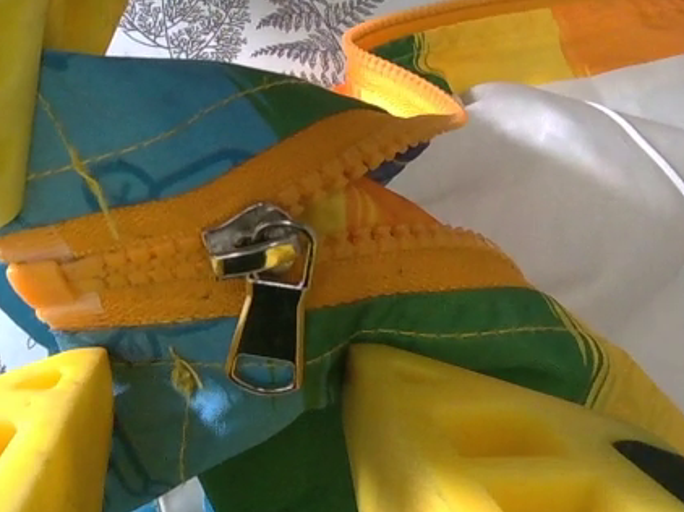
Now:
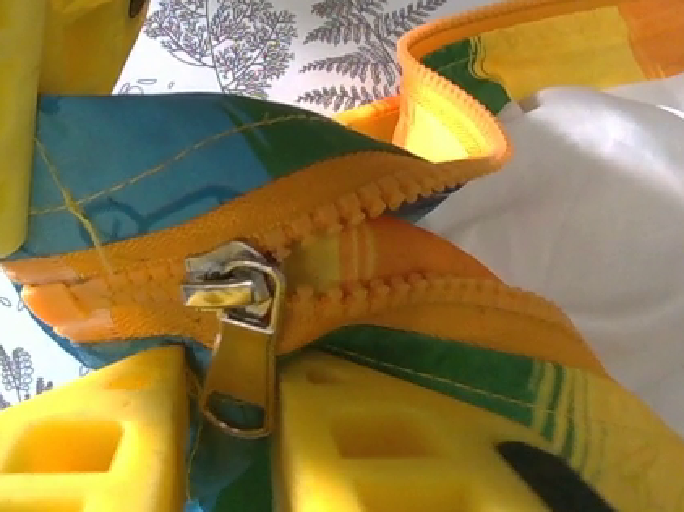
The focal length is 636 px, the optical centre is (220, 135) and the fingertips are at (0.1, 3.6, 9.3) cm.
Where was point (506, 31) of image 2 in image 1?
[449, 29]
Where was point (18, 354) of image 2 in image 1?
out of view
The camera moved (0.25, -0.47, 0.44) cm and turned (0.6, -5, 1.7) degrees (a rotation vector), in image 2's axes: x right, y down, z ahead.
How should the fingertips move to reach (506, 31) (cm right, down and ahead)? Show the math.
Same point in image 1: (449, 29)
Lens distortion: small
Without the rotation = (449, 29) rotated by (-0.6, 5, -1.7) degrees = (510, 24)
Disparity in y = 24 − 31 = -7 px, too small to triangulate
Depth ≈ 21.9 cm
Right of the camera = (x − centre x) × depth / focal length = (506 − 220) × 21.9 / 636 = 9.8 cm
Down from the camera = (y − centre y) × depth / focal length = (31 − 135) × 21.9 / 636 = -3.6 cm
From the fingertips = (right, down, depth) − fingertips = (9.8, -3.6, 21.9) − (0.1, 3.6, 9.3) = (9.7, -7.2, 12.6) cm
Would the fingertips close on that exact spot? no
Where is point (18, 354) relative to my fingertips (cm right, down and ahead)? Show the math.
Same point in image 1: out of view, so can't triangulate
Depth ≈ 19.8 cm
Right of the camera = (x − centre x) × depth / focal length = (18 − 220) × 19.8 / 636 = -6.3 cm
Down from the camera = (y − centre y) × depth / focal length = (354 − 135) × 19.8 / 636 = 6.8 cm
From the fingertips = (right, down, depth) − fingertips = (-6.3, 6.8, 19.8) − (0.1, 3.6, 9.3) = (-6.4, 3.2, 10.5) cm
Would the fingertips close on that exact spot? no
